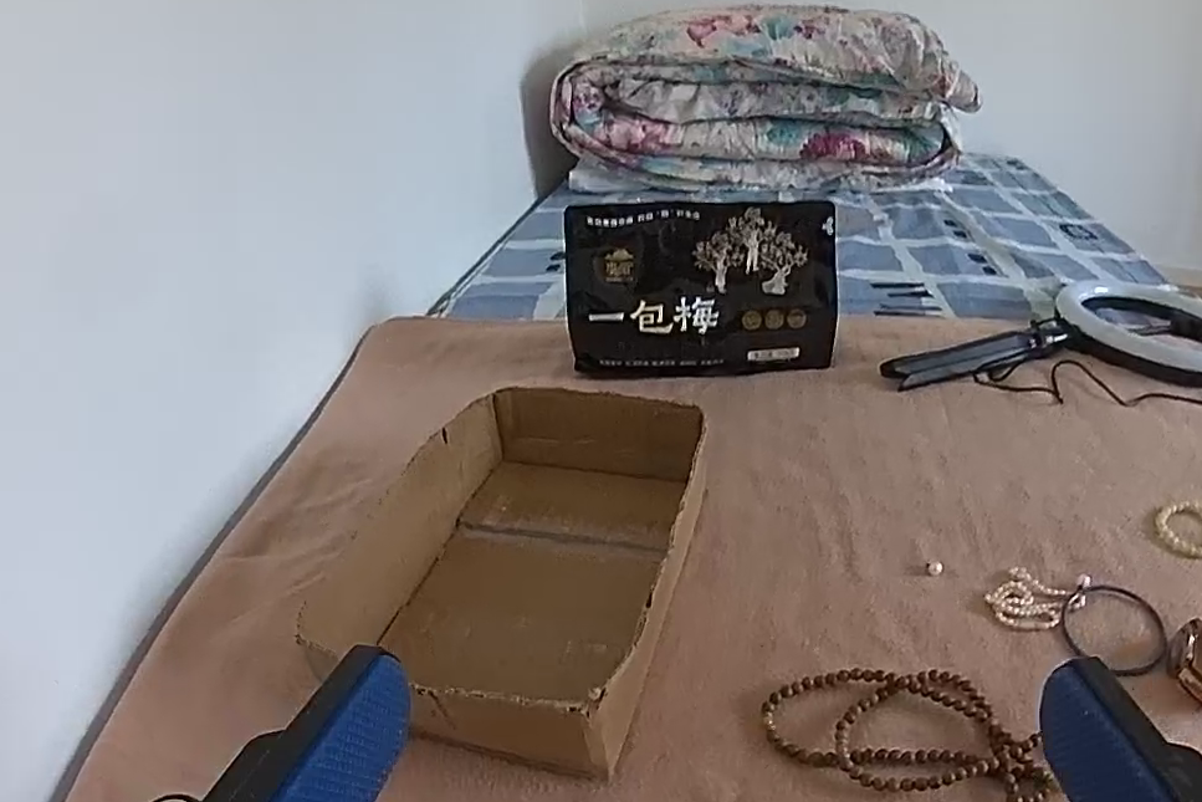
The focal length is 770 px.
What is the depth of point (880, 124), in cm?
124.6
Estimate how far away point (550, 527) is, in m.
0.495
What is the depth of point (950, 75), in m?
1.164
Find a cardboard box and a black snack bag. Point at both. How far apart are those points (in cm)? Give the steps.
Cardboard box: at (517, 567), depth ≈ 46.3 cm
Black snack bag: at (676, 286), depth ≈ 65.3 cm
Difference in the image plane ≈ 23.0 cm
Depth difference = 65.3 - 46.3 = 19.0 cm
Straight-line distance = √(difference in the image plane² + depth difference²) = √(23.0² + 19.0²) = 29.8 cm
